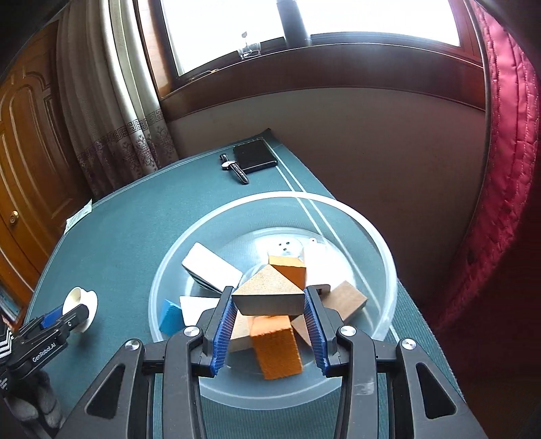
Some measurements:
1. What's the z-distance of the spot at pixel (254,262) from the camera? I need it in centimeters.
It's 22.2 centimeters away.
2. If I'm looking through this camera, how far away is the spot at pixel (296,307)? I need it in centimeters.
Its depth is about 11.1 centimeters.
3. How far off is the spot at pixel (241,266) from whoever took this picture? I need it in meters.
The spot at pixel (241,266) sits about 0.221 meters away.
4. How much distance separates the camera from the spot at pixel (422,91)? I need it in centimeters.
Roughly 27.4 centimeters from the viewpoint.
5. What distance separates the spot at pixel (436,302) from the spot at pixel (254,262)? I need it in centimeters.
approx 53.9 centimeters
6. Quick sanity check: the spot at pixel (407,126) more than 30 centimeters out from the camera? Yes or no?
yes
